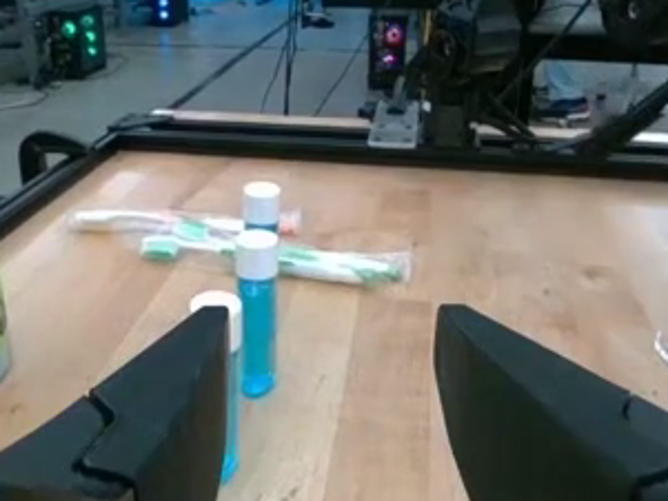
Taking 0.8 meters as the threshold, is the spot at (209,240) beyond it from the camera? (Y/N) N.
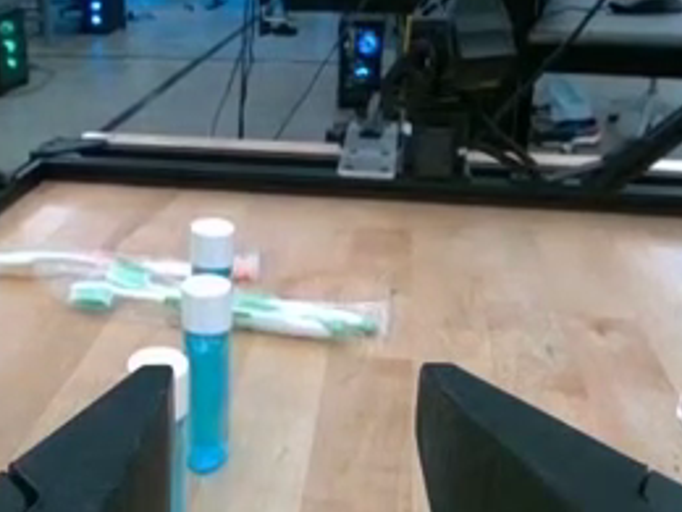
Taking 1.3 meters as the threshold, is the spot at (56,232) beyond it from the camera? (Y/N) N.
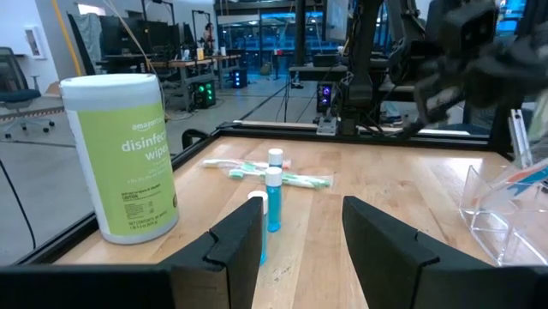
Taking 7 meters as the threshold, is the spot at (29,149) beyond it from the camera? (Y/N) N.
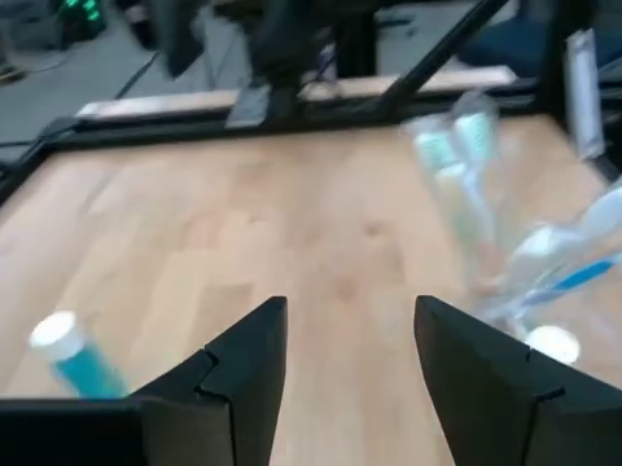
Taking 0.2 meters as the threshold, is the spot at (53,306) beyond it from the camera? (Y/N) Y.
